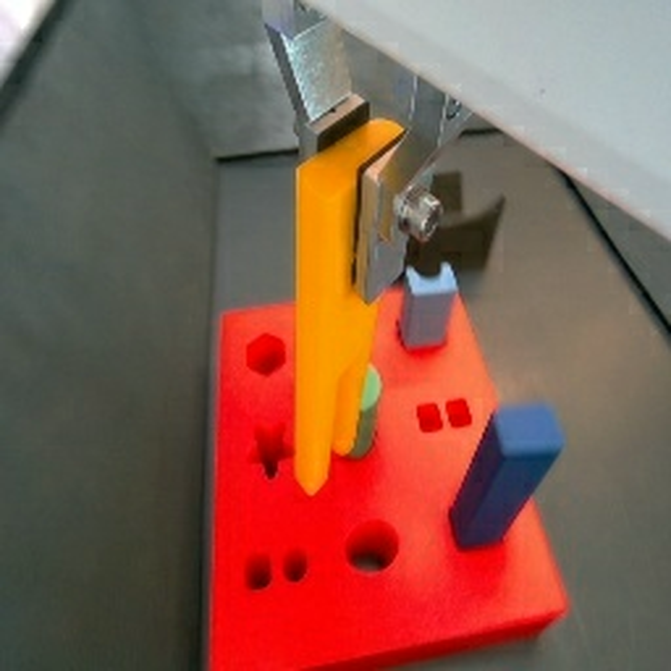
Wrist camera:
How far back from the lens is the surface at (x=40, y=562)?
23.6 cm
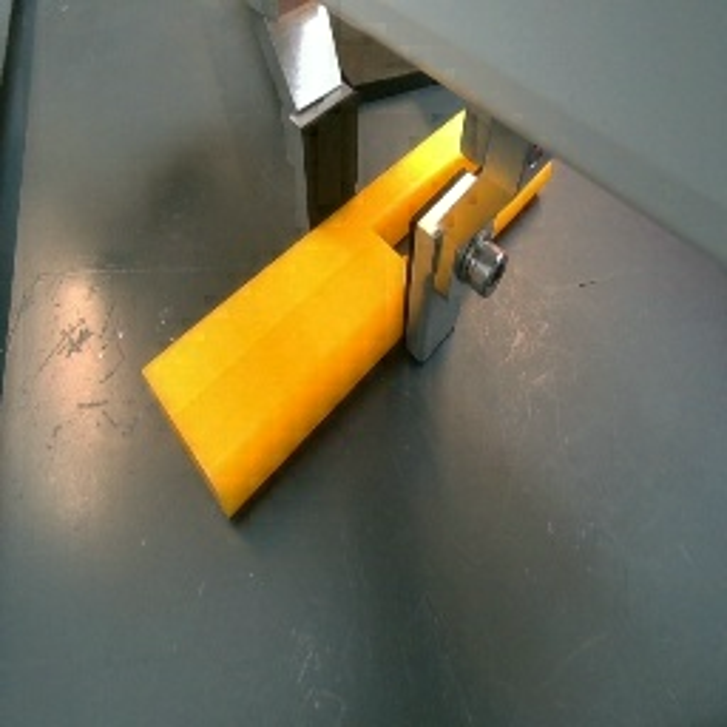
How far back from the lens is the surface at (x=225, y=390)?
11.2 cm
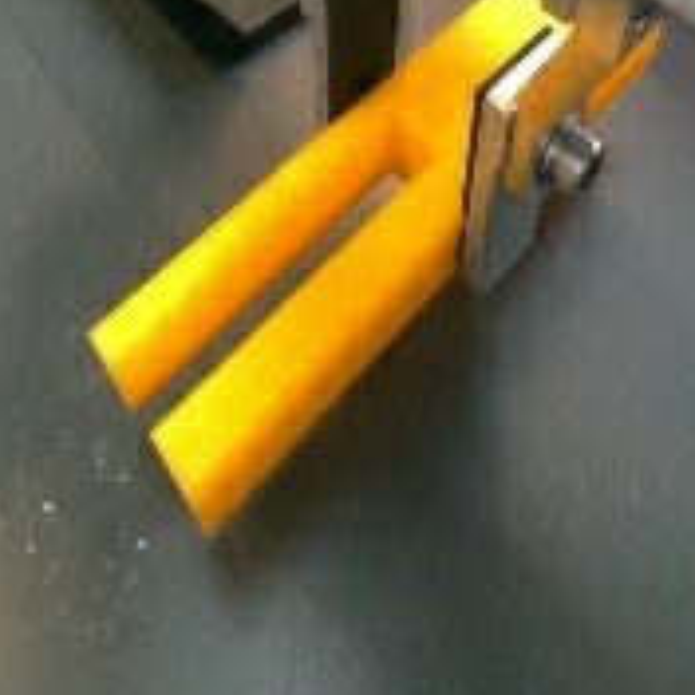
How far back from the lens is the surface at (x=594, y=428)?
14.7 cm
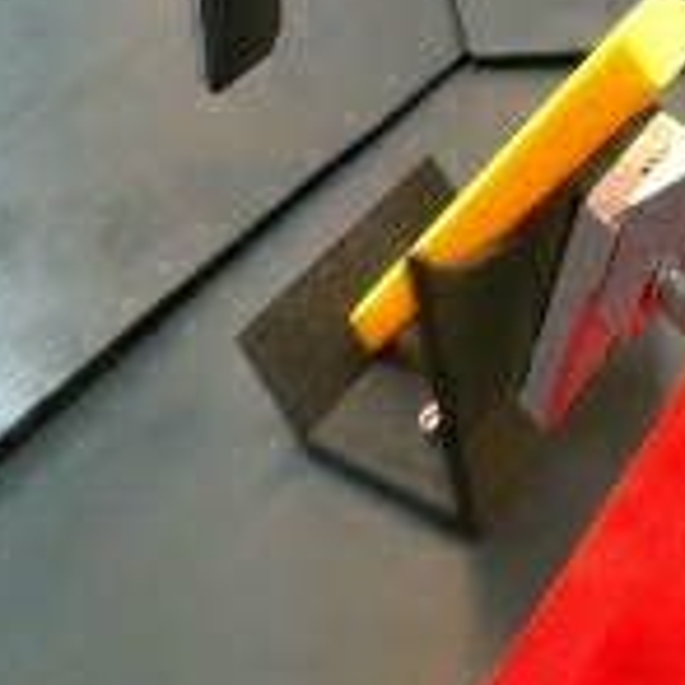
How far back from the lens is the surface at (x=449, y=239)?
22.4 cm
